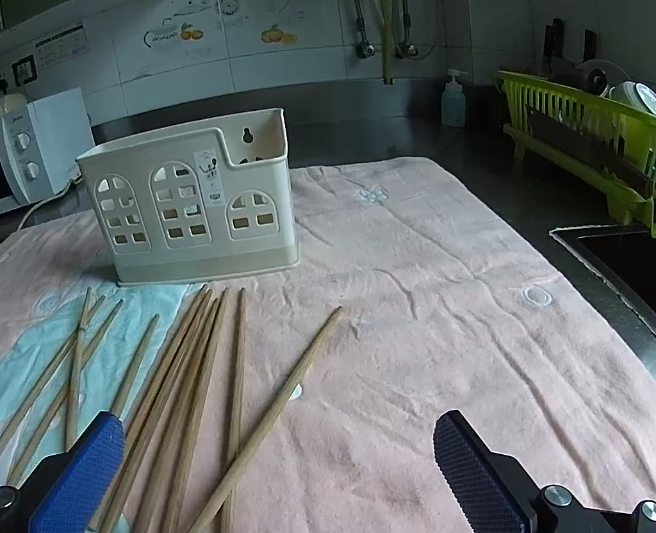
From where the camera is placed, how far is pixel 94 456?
74mm

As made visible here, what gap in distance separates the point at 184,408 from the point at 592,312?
345mm

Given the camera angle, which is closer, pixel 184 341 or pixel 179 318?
pixel 184 341

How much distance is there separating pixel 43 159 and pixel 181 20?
563mm

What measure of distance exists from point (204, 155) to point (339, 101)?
0.909m

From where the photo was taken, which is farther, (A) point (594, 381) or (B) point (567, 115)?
(B) point (567, 115)

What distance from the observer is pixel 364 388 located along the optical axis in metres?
0.249

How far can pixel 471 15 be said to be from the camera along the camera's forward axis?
0.890 metres

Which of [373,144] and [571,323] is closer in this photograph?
[571,323]

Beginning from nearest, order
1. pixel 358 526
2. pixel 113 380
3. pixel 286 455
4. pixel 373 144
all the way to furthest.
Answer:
pixel 358 526, pixel 286 455, pixel 113 380, pixel 373 144

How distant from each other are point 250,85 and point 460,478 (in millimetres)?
1166

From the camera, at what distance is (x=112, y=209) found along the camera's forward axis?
0.332m

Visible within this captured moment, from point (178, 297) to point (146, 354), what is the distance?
0.248 feet

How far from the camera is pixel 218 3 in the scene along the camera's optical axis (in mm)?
918

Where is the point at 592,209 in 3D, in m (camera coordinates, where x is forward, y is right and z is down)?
(0.533, 0.432, -0.103)

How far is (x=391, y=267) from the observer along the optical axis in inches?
14.54

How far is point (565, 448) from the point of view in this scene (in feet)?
0.624

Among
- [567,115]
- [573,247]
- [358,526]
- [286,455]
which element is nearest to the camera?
[358,526]

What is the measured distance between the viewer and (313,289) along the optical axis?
0.340 m

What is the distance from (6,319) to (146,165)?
25.0 centimetres

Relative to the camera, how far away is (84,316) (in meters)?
0.311

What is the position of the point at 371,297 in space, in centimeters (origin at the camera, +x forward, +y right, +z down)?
(33.0, 3.6, 2.6)

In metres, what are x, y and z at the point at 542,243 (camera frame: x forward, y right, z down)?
(0.441, 0.268, -0.034)
